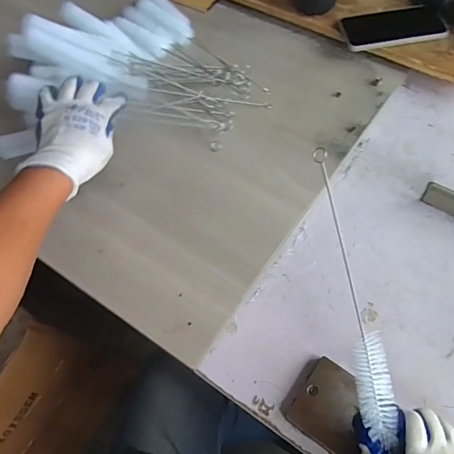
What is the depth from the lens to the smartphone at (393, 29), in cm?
65.4
